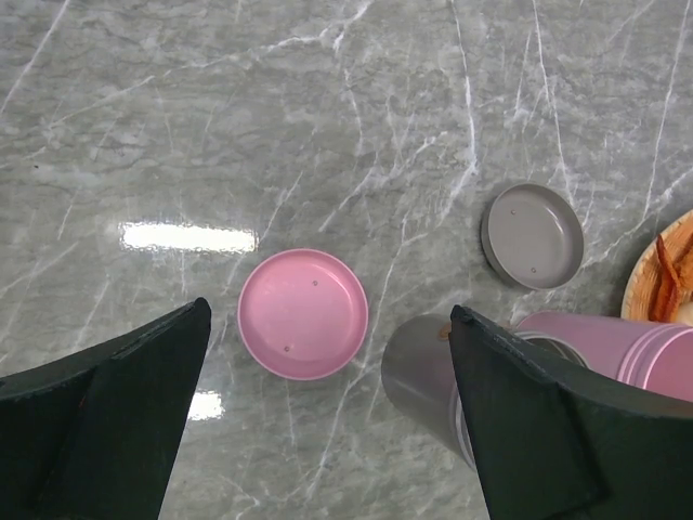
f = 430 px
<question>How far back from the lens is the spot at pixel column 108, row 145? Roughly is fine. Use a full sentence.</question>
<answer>The camera sees the spot at pixel column 108, row 145 at a depth of 35 cm.</answer>
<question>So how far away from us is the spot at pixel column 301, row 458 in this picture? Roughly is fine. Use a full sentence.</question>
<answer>The distance from the camera to the spot at pixel column 301, row 458 is 39 cm.</answer>
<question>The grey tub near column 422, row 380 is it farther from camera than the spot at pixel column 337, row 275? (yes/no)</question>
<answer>No.</answer>
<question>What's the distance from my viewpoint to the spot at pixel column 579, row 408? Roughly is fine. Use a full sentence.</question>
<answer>The distance from the camera to the spot at pixel column 579, row 408 is 7 cm.</answer>
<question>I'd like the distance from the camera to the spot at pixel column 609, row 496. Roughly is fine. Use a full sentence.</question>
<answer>Seen from the camera, the spot at pixel column 609, row 496 lies at a depth of 6 cm.</answer>
